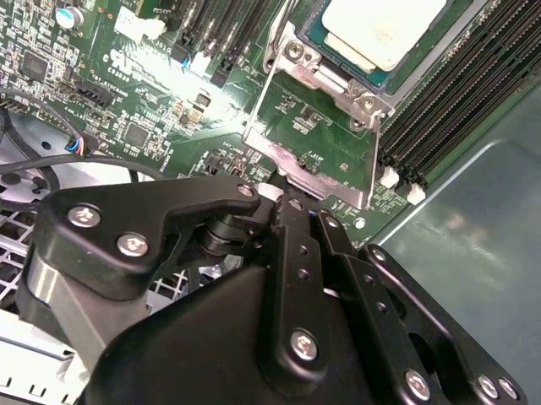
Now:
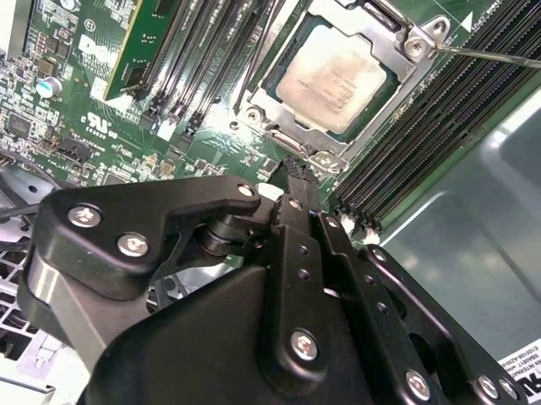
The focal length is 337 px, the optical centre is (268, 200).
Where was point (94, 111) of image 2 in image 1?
[117, 49]
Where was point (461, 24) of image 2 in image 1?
out of view
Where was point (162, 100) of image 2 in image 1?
[195, 32]
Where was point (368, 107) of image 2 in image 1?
[420, 42]
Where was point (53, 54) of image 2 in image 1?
out of view
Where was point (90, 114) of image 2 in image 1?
[113, 52]
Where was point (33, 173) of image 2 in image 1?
[48, 123]
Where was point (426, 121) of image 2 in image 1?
[483, 58]
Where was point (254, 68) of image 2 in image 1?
out of view
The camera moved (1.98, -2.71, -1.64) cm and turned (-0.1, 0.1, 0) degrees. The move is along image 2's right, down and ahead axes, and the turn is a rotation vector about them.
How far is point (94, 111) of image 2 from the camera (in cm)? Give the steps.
Same point in image 1: (117, 49)
Lens distortion: small
Without the rotation = (117, 49) rotated by (0.1, -0.1, 0) degrees = (116, 48)
Shift in y = 48 - 111 = -63 px
Pixels from centre = 48 - 200 = -152 px
Depth = (focal length · move down - pixels from centre · move ahead) / shift = (337 · (-2.71) - (-152) · (-1.64)) / (-63) = (-913.27 - 249.28) / (-63) = -1162.55 / (-63) = 18.5 cm
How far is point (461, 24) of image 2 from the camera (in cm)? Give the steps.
Same point in image 1: out of view, so can't triangulate
Depth by eye ≈ 15.2 cm
